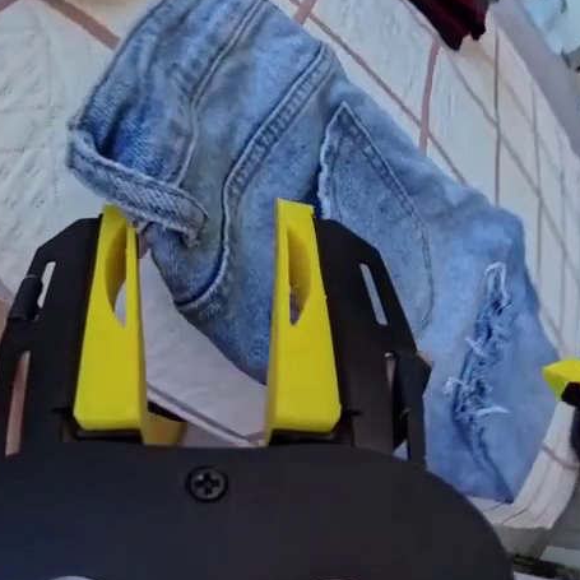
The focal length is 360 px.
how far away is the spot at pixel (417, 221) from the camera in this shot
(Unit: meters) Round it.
0.38 m.

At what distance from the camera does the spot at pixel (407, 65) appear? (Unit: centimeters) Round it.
46 cm.

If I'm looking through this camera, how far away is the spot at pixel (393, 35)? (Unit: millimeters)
454 mm.

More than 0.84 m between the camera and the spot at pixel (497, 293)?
No.

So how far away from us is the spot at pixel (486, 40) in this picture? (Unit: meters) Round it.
0.71 m.

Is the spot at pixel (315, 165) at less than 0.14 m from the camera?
No.

